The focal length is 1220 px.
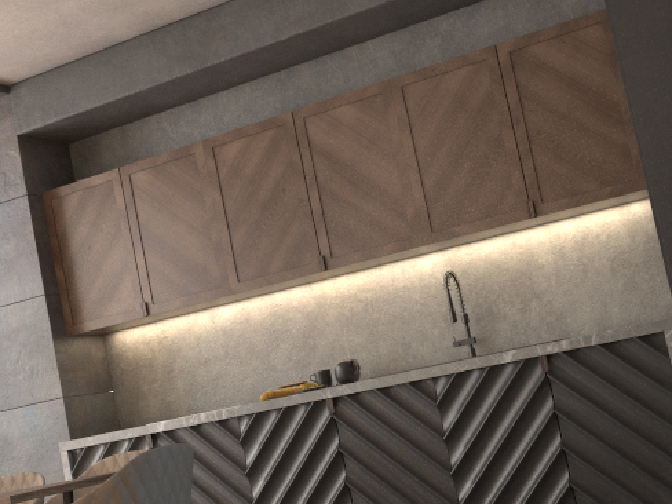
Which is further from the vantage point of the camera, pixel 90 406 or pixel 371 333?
pixel 90 406

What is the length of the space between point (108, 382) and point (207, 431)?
1.16 meters

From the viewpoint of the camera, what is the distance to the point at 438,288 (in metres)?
6.42

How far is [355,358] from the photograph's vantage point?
6611mm

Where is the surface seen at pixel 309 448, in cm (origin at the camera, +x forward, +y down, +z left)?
(608, 99, 14)

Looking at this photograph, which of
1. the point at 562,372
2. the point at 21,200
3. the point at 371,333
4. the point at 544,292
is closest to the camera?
the point at 562,372

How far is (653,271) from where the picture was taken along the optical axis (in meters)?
5.97

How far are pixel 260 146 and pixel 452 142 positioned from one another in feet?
3.52

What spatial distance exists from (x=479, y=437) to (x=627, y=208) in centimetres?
135

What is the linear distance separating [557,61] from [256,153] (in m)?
1.65

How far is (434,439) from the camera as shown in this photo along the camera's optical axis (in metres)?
5.81

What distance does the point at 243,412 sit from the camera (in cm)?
622

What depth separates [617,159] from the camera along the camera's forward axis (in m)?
5.71

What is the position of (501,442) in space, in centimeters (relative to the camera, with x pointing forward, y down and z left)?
(564, 88, -77)

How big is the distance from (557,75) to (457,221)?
83cm

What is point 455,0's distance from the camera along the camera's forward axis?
6278mm

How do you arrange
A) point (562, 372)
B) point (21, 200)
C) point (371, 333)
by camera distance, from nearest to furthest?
point (562, 372) → point (371, 333) → point (21, 200)

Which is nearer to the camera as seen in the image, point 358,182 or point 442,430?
point 442,430

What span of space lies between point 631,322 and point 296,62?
2.30m

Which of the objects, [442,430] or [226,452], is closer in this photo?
[442,430]

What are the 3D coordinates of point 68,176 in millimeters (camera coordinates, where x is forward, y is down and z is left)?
(7393, -459, 1639)

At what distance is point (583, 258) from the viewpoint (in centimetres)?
611

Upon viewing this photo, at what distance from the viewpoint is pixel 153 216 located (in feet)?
22.3
